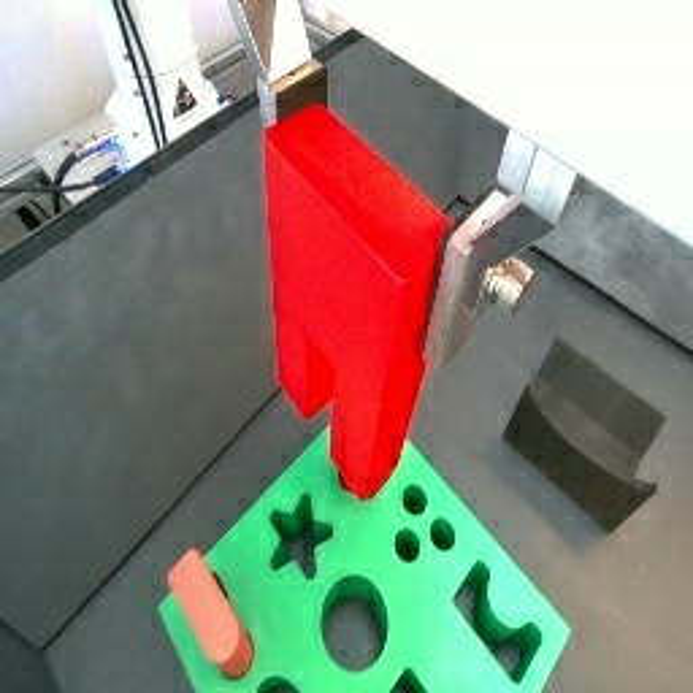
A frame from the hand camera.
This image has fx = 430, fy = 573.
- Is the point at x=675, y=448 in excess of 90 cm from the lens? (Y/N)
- N
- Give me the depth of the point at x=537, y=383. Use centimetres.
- around 48.4 cm
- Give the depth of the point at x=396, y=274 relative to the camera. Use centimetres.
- around 11.1 cm
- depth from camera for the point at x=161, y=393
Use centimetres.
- around 41.2 cm
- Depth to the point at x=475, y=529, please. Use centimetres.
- around 36.3 cm
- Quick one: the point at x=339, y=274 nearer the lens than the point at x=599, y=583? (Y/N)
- Y
